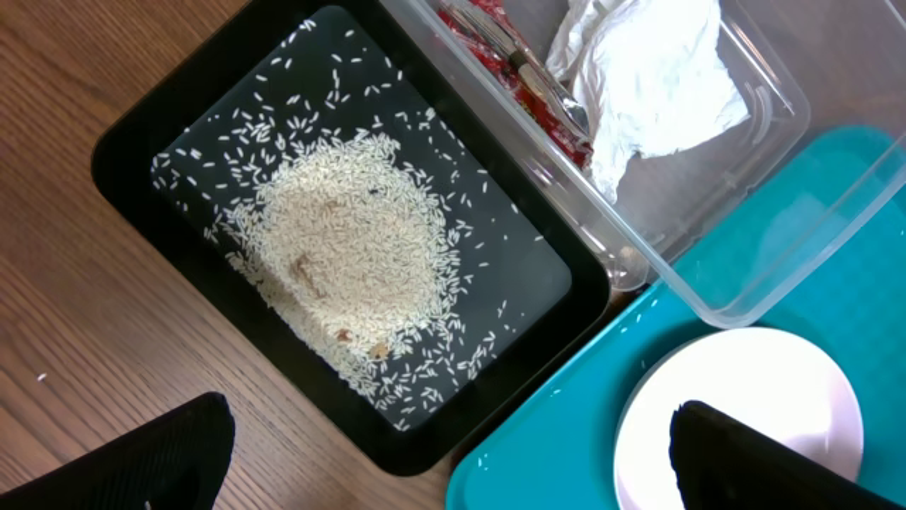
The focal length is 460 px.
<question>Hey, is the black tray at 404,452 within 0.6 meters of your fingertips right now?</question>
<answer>Yes</answer>
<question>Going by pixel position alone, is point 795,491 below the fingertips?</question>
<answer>Yes.</answer>
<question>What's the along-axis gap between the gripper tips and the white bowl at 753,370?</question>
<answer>19.4 centimeters forward.</answer>
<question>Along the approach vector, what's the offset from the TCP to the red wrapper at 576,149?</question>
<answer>Estimated 20.3 centimeters.</answer>
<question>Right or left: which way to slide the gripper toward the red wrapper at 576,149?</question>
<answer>My answer: right.</answer>
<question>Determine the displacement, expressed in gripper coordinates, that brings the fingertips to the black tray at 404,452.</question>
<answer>Shift 3.4 centimeters left, 18.4 centimeters down and 15.0 centimeters forward.</answer>
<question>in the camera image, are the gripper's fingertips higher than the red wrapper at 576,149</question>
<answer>No.</answer>
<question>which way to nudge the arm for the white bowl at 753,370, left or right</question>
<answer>Right, I think.</answer>
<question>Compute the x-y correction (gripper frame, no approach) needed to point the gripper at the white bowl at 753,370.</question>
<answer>The in-plane displacement from the gripper axis to the white bowl at 753,370 amounts to 22.0 centimeters right and 15.0 centimeters down.</answer>
